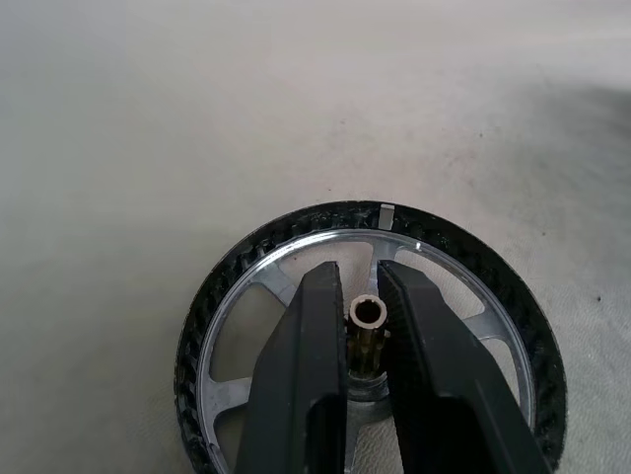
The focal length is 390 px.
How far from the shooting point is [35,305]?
106mm

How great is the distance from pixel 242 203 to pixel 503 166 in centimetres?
10.8

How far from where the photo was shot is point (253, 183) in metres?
0.14

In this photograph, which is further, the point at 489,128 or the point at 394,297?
the point at 489,128

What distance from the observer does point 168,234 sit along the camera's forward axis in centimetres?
12.5

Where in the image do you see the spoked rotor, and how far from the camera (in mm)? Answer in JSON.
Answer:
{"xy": [473, 266], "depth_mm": 113}

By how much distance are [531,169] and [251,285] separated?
126 mm

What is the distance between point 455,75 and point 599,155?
8.5 cm

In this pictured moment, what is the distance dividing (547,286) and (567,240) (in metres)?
0.03

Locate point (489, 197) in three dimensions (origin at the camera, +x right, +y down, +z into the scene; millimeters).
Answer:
(66, -16, 142)

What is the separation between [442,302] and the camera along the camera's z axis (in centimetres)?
7.6

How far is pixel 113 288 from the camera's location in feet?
0.36

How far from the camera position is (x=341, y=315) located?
7.4 cm

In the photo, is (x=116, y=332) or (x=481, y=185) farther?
(x=481, y=185)

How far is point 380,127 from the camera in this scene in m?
0.17

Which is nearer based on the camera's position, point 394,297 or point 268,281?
point 394,297

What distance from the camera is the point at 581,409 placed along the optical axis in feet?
0.31

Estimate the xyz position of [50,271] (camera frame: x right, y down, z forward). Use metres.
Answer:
(-0.079, 0.009, 0.113)
